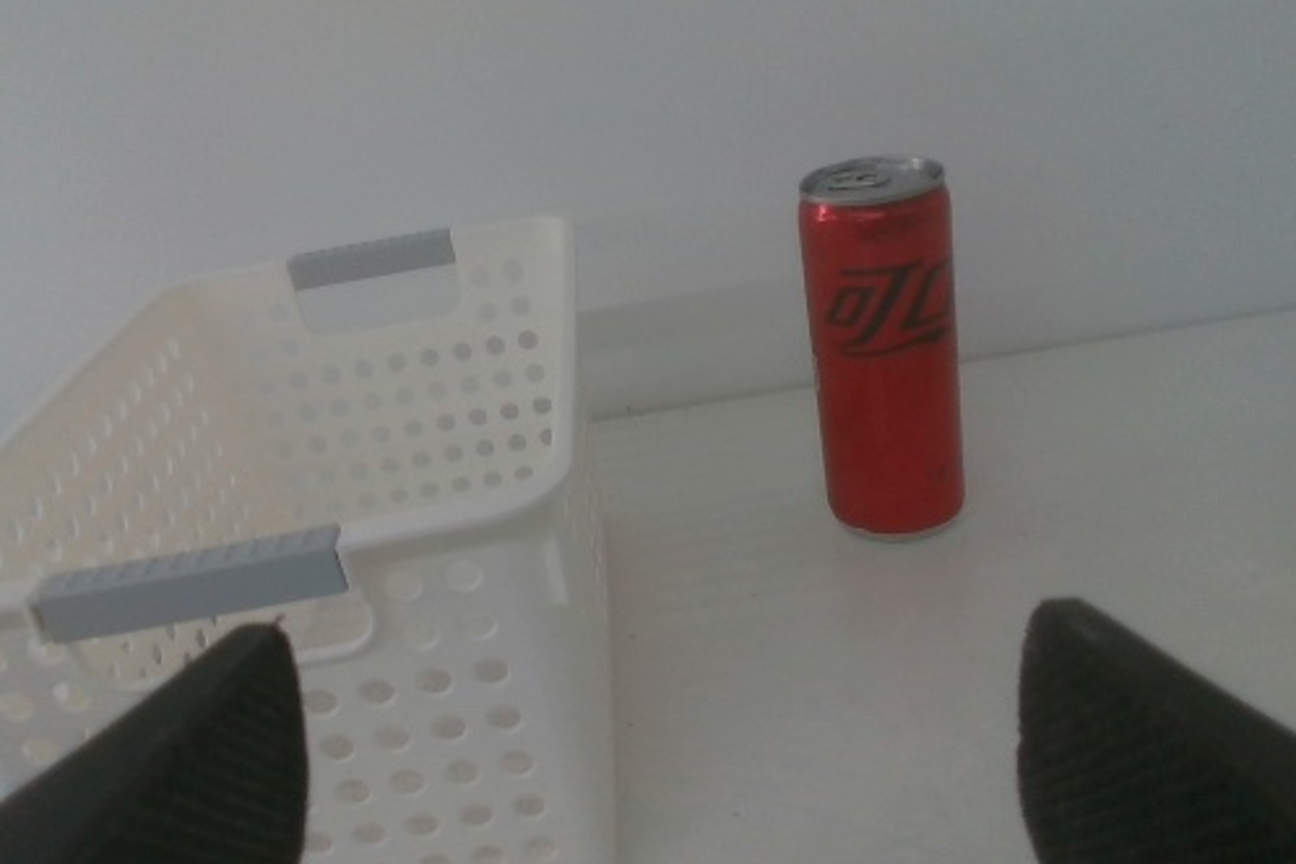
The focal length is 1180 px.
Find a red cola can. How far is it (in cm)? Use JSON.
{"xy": [875, 240], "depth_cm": 43.4}
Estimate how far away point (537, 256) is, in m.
0.507
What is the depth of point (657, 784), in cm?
39.6
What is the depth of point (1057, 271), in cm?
63.2
